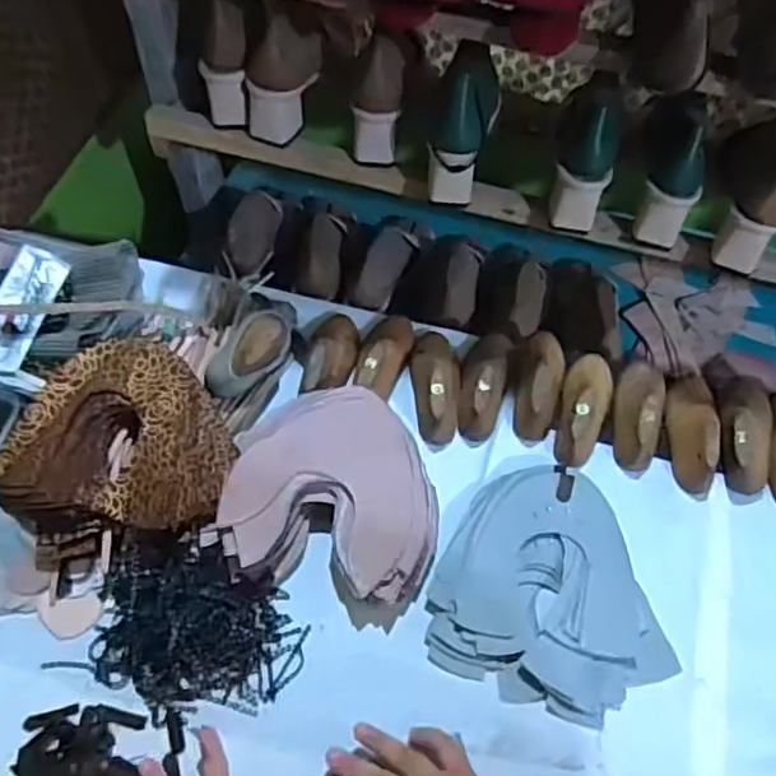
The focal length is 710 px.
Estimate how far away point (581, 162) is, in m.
0.688
